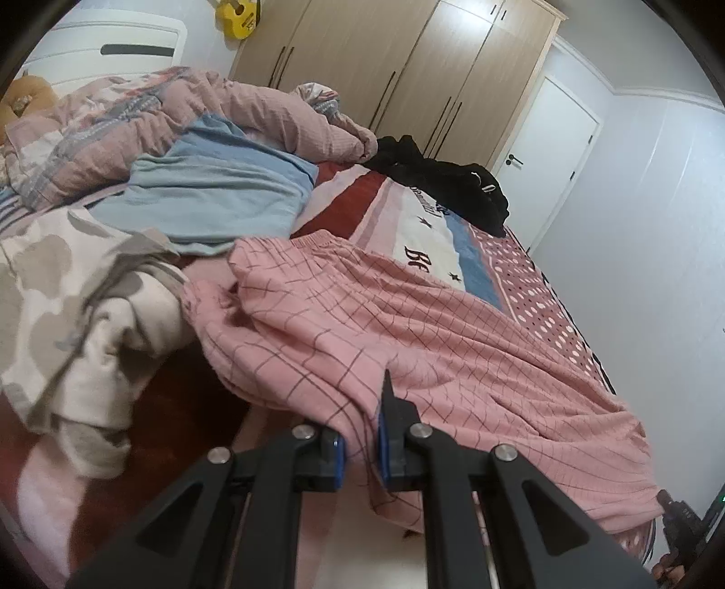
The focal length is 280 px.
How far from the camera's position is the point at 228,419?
154mm

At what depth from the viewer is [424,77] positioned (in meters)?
1.36

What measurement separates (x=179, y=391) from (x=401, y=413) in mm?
150

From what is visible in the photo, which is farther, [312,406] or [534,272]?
[534,272]

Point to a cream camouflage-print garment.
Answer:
[68,308]

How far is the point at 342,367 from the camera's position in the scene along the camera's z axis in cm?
10.2

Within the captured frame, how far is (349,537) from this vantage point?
122 mm

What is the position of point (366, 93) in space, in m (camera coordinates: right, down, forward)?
(0.043, -1.429, 1.471)

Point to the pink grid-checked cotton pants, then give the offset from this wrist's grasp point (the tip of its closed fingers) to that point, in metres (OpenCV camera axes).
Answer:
(453, 335), offset (0.094, -0.004, 0.135)

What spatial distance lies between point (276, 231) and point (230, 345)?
0.25 m

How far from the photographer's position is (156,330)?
13.4cm

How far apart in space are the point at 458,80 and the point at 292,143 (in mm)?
1530

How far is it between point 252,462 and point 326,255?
258 mm

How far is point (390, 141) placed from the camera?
0.96m

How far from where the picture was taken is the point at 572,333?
48.8 cm

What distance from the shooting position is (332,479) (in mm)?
65

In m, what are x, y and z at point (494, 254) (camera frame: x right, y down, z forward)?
(0.369, -0.139, 0.689)

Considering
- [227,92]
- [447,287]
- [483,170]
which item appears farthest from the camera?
[483,170]

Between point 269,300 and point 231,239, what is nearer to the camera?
point 269,300
